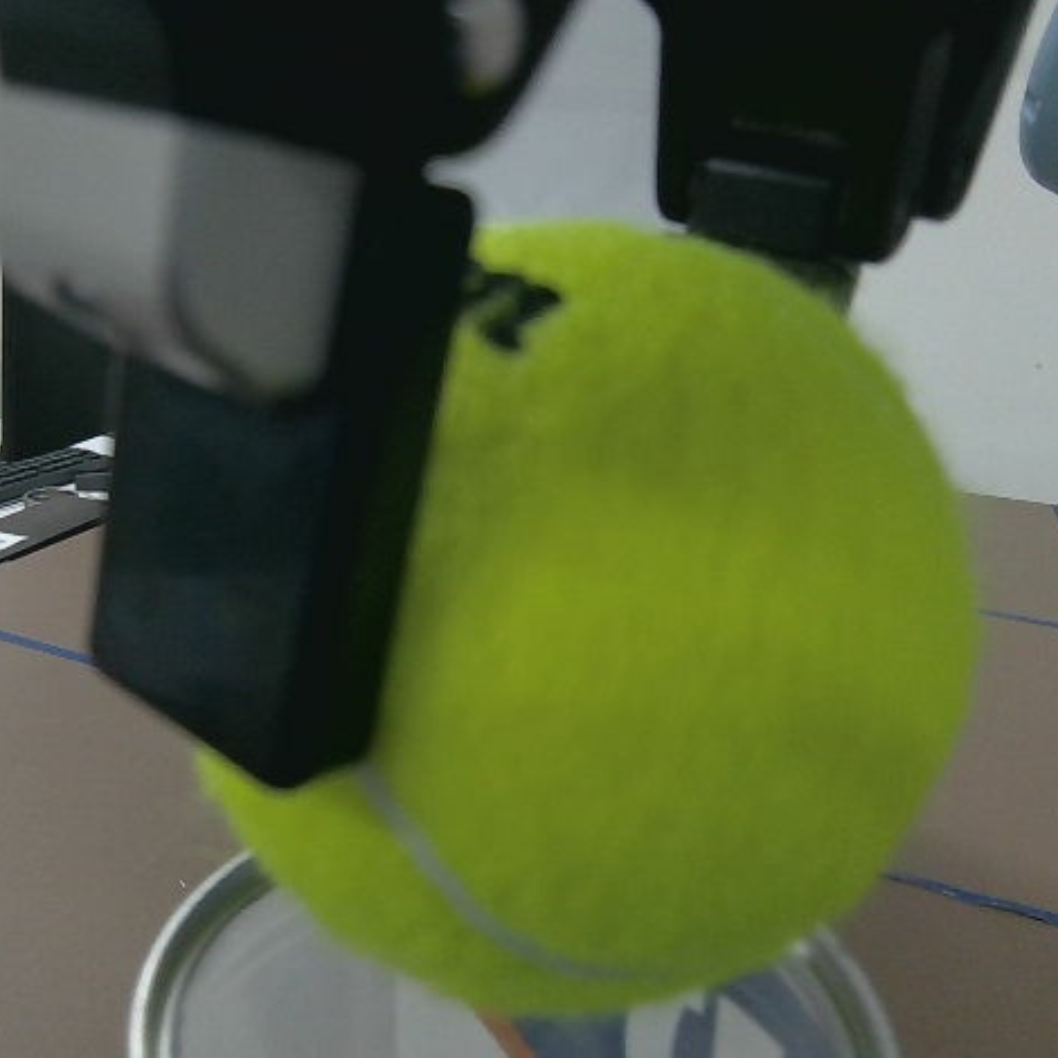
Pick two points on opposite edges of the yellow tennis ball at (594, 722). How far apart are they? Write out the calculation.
True size ~ 6.6 cm
Edge pixels: (451, 994), (819, 298)
Size in pixels = sqrt((819 - 451)**2 + (994 - 298)**2) = 787 px
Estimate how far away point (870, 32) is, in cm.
11.3
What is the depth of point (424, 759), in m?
0.08
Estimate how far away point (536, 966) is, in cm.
8.3
